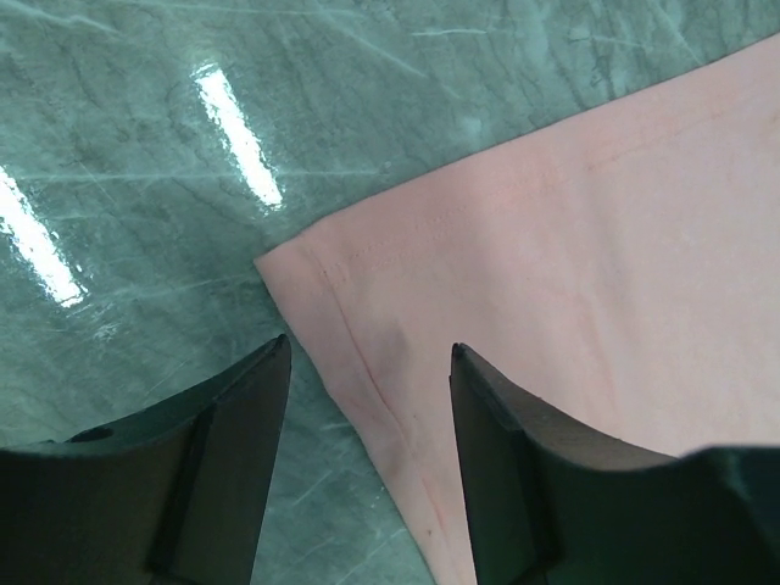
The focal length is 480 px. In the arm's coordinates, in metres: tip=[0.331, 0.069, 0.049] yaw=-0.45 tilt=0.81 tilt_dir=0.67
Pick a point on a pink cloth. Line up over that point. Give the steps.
Pink cloth: pixel (600, 250)
Where the gripper would land: (333, 326)
Error right in the picture ~ 0.129 m
Error up in the picture ~ 0.027 m
Picture right, in the arm's axes = (cos(yaw), sin(yaw)) = (cos(-0.45), sin(-0.45)) = (0.900, -0.435)
Picture up, in the arm's axes = (-sin(yaw), cos(yaw)) = (0.435, 0.900)
Move = error right * picture right + error up * picture up = 0.129 * (0.900, -0.435) + 0.027 * (0.435, 0.900) = (0.128, -0.032) m
Goal = tip + move = (0.331, 0.069) + (0.128, -0.032) = (0.459, 0.037) m
Length of the move = sqrt(0.128**2 + (-0.032)**2) = 0.132 m
Lined up already (within 0.02 m)? 0.132 >= 0.02, so no
